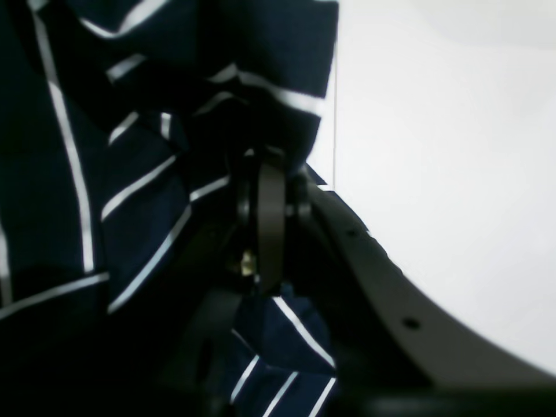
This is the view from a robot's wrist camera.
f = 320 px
checking depth order, the point at (429, 244) or the point at (313, 235) nearer the camera? -> The point at (313, 235)
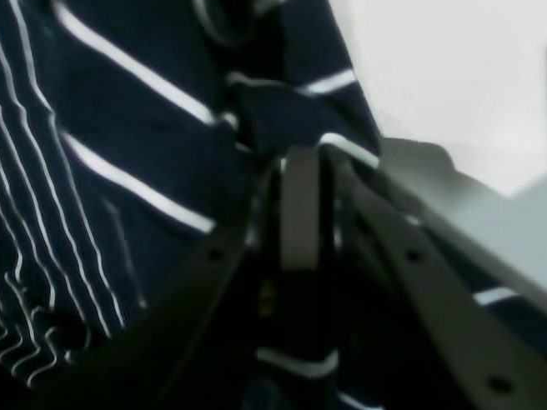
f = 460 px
checking depth order, the point at (190, 292) or the point at (422, 59) nearer the camera? -> The point at (190, 292)
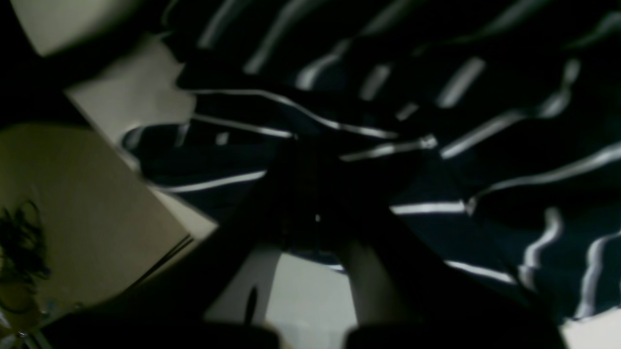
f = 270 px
checking depth order, the point at (609, 321) or the point at (280, 313) nearer the camera? -> The point at (609, 321)
